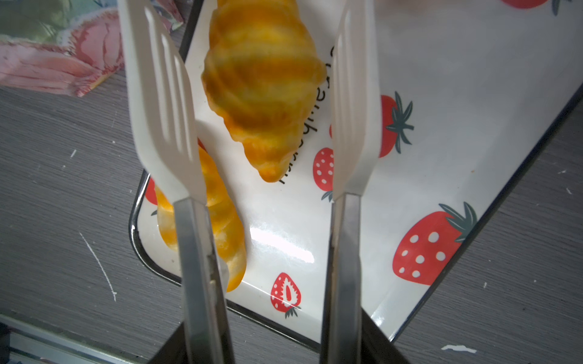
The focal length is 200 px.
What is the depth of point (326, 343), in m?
0.070
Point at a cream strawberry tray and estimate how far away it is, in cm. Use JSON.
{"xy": [480, 63], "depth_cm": 15.0}
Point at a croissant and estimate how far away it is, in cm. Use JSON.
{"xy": [264, 73], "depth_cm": 11.5}
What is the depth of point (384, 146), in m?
0.167
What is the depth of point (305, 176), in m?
0.176
